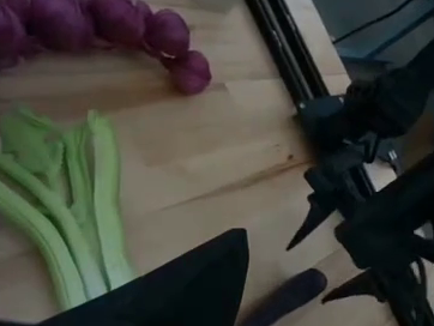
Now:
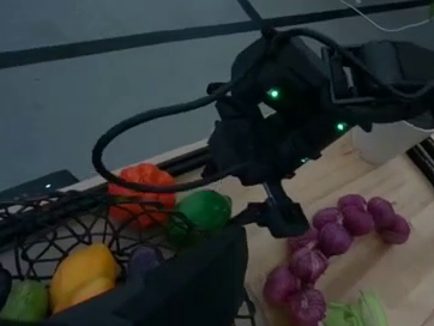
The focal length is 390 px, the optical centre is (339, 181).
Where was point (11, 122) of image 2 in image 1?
out of view
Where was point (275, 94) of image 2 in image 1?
out of view
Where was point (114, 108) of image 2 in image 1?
out of view
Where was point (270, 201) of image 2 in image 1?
out of view
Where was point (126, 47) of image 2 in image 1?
out of view
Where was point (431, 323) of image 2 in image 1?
[206, 202]
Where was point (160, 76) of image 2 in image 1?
out of view
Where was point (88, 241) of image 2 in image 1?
out of view
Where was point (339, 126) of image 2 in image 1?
out of view
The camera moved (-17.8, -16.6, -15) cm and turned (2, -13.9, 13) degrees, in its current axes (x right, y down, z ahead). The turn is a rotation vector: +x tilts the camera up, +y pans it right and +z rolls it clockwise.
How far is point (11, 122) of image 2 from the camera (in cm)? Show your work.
In image 1: out of view, so can't triangulate
Depth by eye: about 120.8 cm
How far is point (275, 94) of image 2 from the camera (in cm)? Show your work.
In image 1: out of view, so can't triangulate
Depth by eye: about 34.4 cm
